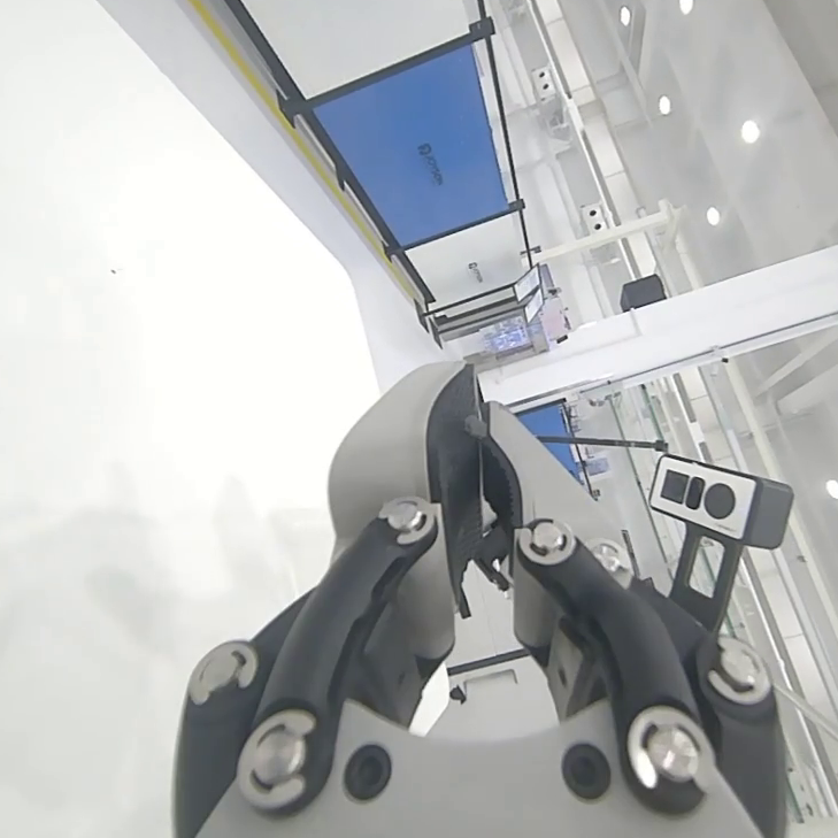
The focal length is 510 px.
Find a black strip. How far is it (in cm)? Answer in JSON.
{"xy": [483, 29], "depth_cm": 175.9}
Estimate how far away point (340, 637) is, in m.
0.07
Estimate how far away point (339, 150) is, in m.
2.04
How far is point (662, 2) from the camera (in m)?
4.36
